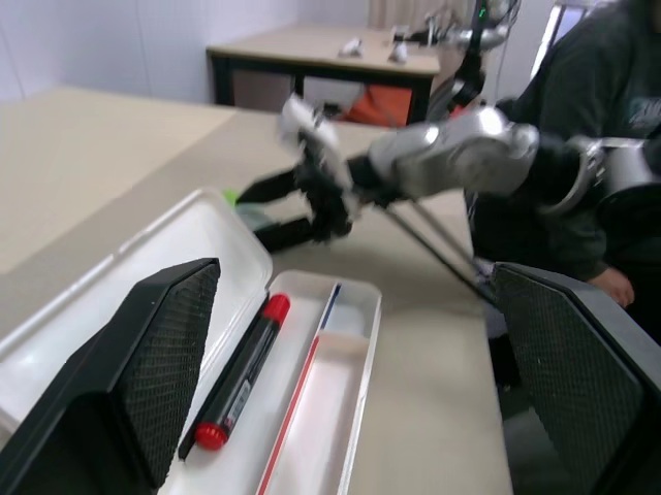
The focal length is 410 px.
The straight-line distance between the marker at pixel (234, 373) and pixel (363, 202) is 0.182 metres.
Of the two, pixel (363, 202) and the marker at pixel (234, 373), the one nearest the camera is the marker at pixel (234, 373).
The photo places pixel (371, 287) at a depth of 0.337 metres.
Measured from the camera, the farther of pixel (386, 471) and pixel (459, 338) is pixel (459, 338).
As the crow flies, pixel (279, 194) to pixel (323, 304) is 0.117 metres.
